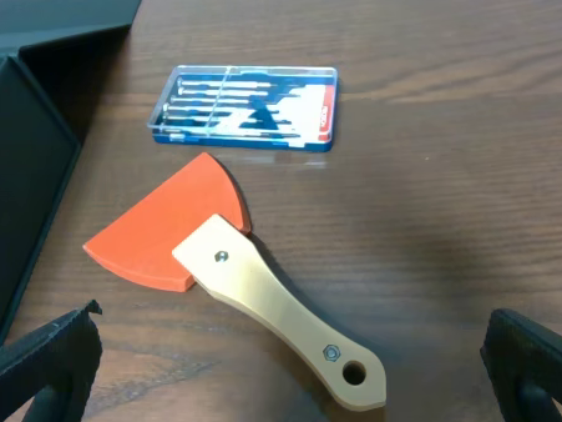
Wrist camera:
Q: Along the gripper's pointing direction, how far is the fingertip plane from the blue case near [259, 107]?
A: 221 millimeters.
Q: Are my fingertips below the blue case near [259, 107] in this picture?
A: Yes.
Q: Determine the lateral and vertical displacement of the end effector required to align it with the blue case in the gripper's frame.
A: Move the gripper 22 millimeters left and 7 millimeters up.
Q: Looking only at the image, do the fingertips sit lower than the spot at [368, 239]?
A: Yes.
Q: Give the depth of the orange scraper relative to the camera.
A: Estimated at 234 millimeters.
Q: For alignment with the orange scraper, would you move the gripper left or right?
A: I'd say left.
